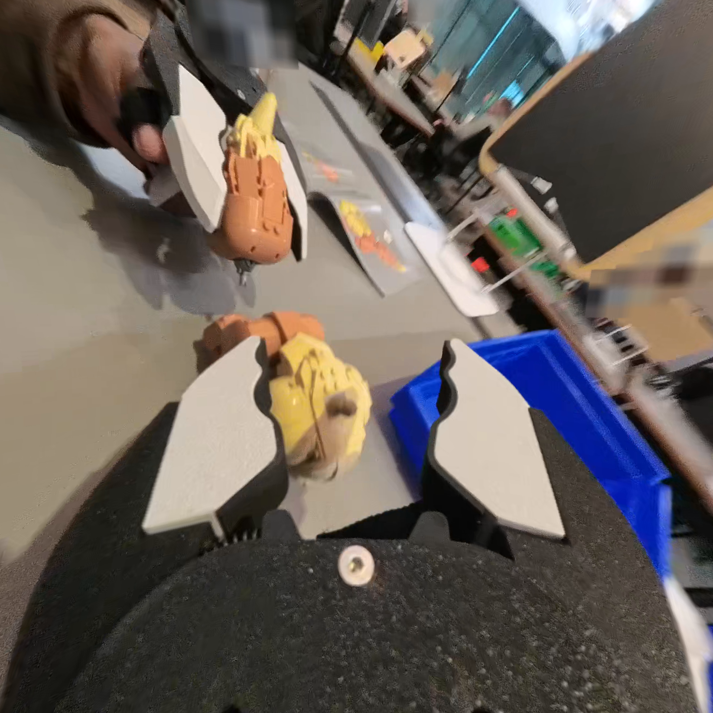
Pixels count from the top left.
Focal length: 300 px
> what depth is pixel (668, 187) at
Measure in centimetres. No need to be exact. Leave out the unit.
44
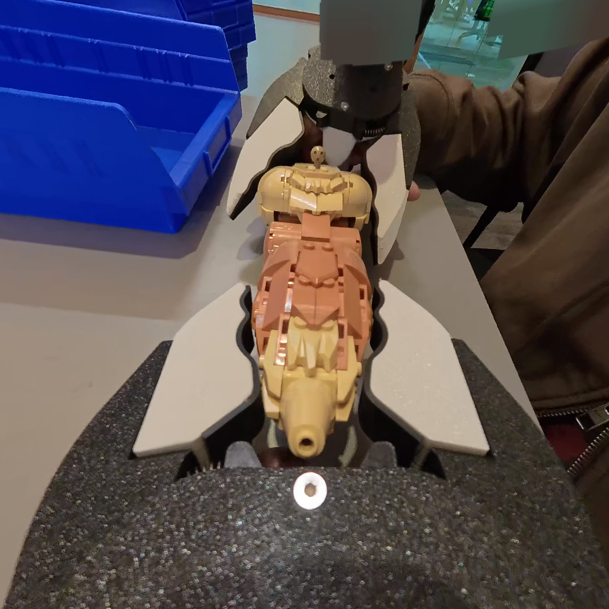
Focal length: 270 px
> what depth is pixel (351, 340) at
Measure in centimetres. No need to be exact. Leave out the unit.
10
